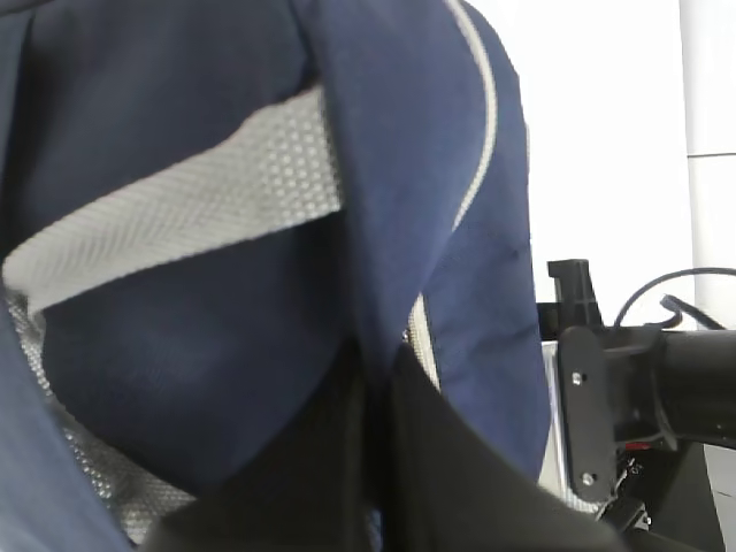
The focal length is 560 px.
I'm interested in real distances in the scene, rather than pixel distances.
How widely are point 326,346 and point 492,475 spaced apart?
60 millimetres

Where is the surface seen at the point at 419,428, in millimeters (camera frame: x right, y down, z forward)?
(8, 25, 83)

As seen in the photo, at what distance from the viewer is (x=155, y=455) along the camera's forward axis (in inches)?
5.02

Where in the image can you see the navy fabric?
[208,346]

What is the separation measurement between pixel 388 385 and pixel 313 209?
3.4 centimetres

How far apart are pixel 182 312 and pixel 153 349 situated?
10 millimetres

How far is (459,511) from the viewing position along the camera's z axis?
0.061m

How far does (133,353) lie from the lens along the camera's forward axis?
12.3cm

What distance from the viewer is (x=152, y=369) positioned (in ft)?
0.407

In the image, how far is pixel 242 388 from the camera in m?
0.127

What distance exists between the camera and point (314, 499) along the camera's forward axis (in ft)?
0.206

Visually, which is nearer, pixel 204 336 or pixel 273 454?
pixel 273 454

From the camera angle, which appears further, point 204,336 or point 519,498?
point 204,336

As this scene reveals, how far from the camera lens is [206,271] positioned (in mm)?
122

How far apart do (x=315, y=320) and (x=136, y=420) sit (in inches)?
1.78

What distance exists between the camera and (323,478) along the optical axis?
2.69 inches

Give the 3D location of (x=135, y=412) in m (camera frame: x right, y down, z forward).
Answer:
(-0.051, 0.034, 0.125)

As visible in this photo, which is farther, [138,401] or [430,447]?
[138,401]
